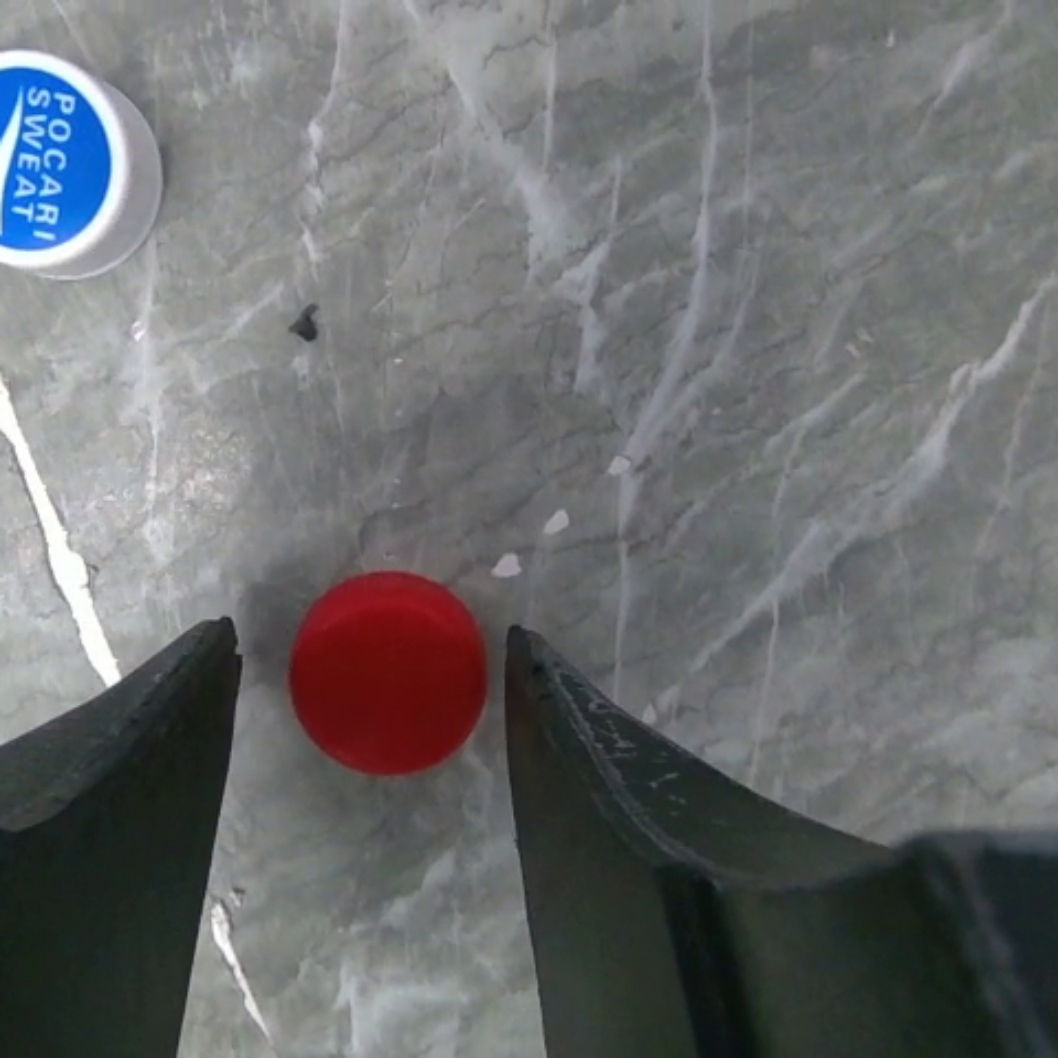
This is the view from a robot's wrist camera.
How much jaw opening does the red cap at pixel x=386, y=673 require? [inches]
1.2 in

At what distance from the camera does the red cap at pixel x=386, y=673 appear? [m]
0.149 m

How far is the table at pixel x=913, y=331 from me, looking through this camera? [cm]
14.8 cm

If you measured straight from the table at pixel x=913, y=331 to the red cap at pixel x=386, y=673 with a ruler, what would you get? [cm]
9.8 cm

